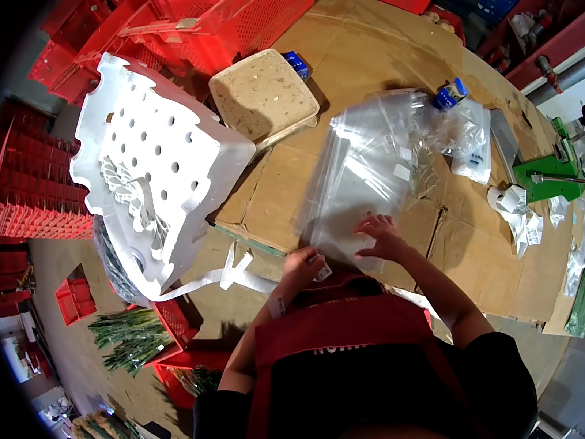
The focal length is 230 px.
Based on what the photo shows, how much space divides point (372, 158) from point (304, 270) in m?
0.342

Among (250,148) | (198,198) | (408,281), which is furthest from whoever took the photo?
(408,281)

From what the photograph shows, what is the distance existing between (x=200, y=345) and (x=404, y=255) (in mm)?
1645

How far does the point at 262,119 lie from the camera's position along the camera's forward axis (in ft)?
1.640

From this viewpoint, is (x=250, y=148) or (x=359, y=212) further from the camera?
(x=359, y=212)

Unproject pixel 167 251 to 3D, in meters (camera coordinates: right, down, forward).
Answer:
(-0.265, 0.066, 0.417)

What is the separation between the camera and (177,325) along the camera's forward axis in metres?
1.256

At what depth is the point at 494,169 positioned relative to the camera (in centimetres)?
53.8

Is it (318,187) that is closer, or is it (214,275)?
(318,187)

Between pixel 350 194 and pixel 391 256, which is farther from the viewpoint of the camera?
pixel 350 194

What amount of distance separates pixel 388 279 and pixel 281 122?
0.474 meters

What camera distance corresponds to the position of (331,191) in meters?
0.559

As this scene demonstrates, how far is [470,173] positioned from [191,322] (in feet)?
5.781

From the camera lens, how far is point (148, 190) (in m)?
0.557

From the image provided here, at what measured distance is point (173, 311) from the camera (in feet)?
4.315

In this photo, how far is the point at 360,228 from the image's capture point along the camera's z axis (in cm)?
51.5

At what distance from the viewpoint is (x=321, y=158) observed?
1.844ft

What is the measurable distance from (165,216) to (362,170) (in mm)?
555

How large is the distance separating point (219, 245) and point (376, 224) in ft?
3.944

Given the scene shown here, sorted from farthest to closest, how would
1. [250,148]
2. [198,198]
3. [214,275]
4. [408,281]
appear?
[214,275] > [408,281] > [250,148] > [198,198]

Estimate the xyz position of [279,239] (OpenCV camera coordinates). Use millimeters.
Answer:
(-32, 49, 556)

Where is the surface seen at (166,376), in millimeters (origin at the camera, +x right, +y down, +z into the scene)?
(-935, 1073, 1096)

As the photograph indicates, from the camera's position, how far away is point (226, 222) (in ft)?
1.886
